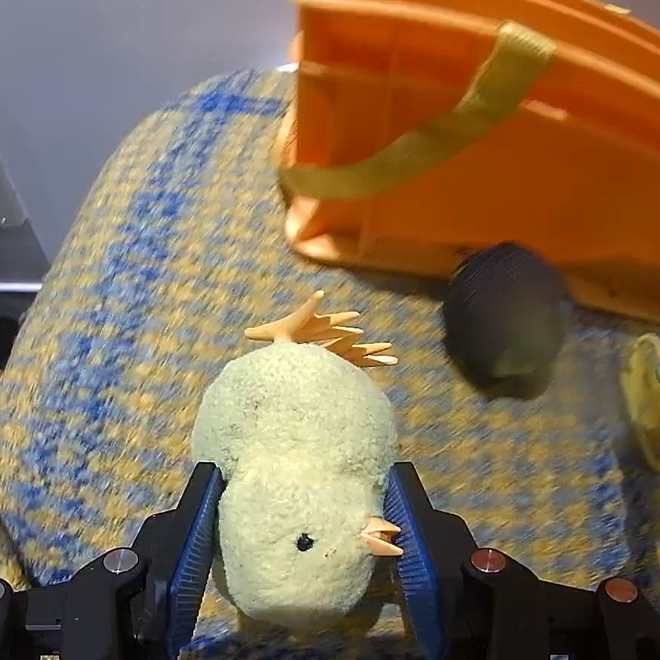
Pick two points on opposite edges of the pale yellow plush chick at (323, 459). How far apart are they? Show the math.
True size ≈ 4.4 cm
Endpoints: (215, 464), (396, 457)
Size in the image = √((396 - 215)² + (464 - 457)²) = 181 px
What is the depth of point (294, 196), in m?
0.26
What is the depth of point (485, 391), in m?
0.21
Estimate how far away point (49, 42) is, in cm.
34.9
